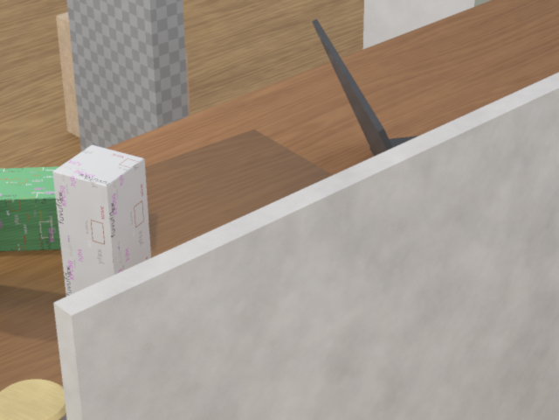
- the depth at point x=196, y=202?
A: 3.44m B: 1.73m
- B: 1.73m
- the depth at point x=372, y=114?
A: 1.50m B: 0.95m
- A: 1.50m
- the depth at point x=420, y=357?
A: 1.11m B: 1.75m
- A: 1.11m
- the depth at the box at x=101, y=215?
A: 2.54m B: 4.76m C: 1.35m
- C: 1.35m
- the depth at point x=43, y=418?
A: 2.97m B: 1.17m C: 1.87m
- B: 1.17m
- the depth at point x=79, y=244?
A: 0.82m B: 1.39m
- B: 1.39m
